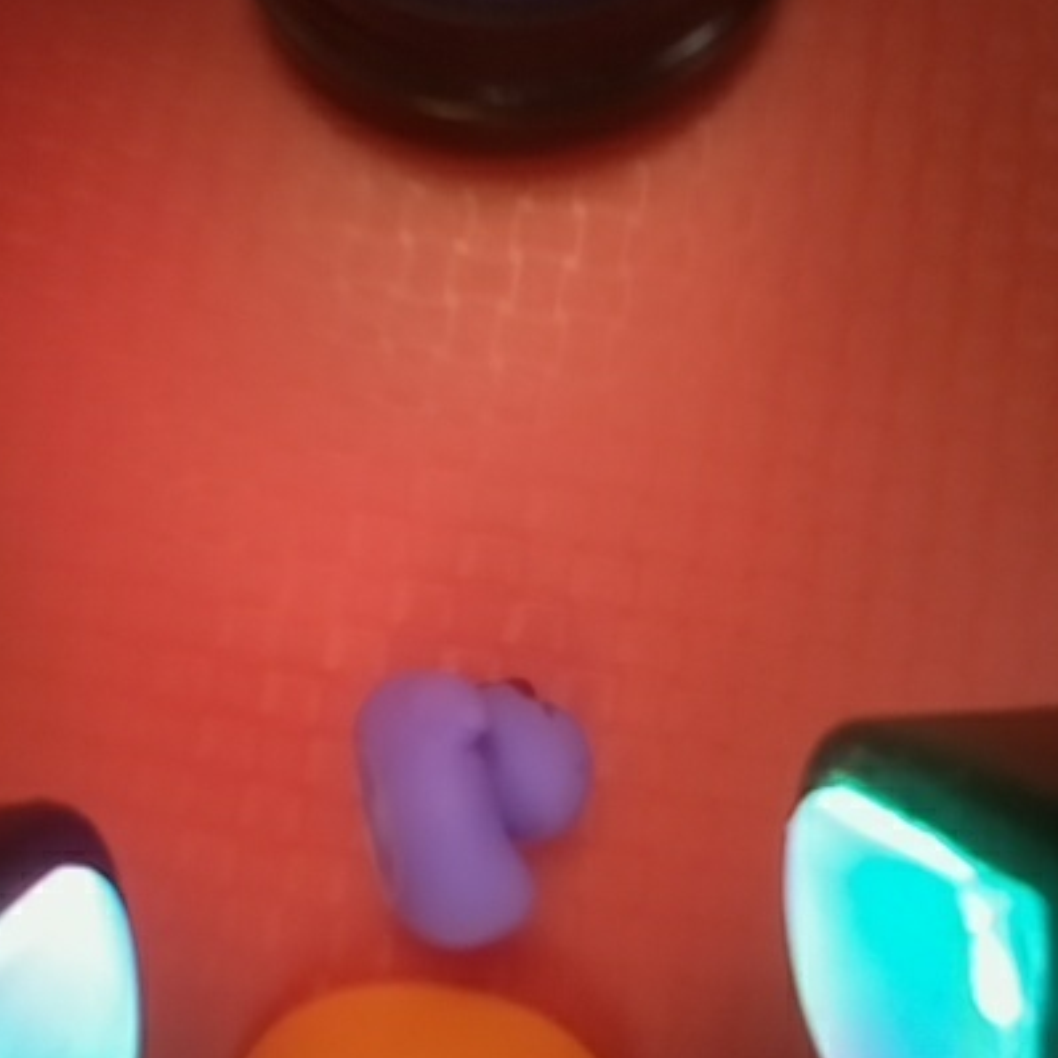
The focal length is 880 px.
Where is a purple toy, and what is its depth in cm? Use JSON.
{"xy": [477, 772], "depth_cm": 10.1}
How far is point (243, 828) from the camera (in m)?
0.13
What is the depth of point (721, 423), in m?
0.13
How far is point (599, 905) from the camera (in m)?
0.12
